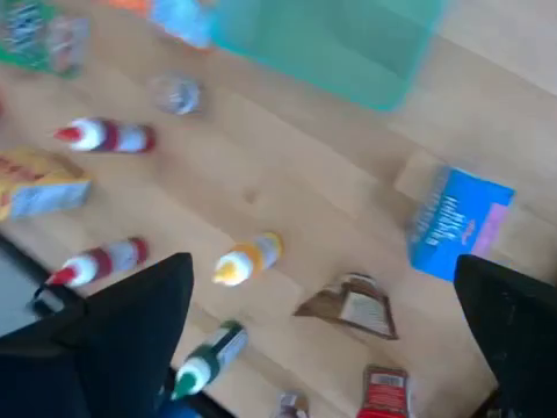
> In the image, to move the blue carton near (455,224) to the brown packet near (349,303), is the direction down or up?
down
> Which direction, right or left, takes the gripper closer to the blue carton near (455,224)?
right
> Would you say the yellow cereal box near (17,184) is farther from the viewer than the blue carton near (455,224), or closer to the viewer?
farther
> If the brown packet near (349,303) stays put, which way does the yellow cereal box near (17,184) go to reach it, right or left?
right
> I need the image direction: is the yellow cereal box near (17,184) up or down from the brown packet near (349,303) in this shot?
up
